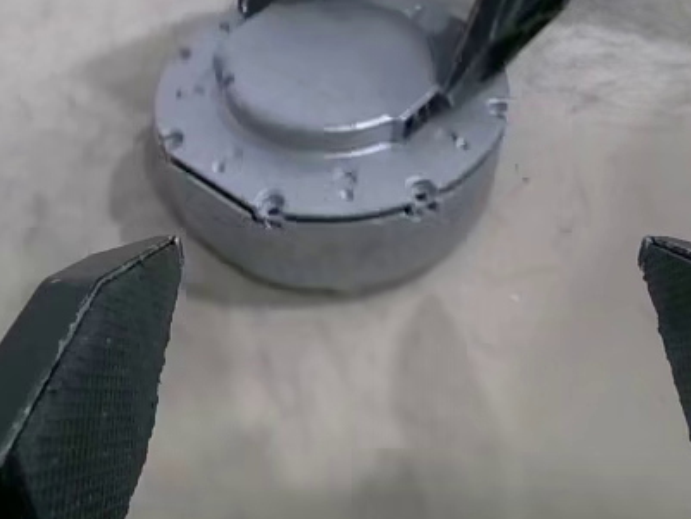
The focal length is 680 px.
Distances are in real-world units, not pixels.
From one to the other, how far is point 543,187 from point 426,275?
49mm

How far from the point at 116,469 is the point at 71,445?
0.012 m

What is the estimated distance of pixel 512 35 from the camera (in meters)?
0.162

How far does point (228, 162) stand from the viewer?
0.167 m

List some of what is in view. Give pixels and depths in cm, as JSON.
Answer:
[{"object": "motor housing", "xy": [329, 175], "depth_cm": 16.3}]

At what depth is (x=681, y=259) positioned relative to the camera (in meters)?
0.092

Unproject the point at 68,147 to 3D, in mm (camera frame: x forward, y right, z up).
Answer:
(219, -89, 36)

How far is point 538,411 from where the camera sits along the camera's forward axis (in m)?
0.158

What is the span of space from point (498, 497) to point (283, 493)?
4.5 cm

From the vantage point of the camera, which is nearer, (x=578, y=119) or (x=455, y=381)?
(x=455, y=381)

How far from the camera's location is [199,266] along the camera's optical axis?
0.615 feet

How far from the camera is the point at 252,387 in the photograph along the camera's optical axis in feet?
0.541

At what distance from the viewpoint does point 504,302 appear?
0.581ft

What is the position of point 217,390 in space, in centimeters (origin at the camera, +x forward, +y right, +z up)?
(16.5, -3.0, -3.0)

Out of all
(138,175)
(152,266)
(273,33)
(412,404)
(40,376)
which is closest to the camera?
(40,376)

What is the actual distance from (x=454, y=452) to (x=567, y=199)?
8.6cm

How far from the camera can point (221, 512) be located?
147 millimetres

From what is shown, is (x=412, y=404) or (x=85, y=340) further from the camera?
(x=412, y=404)
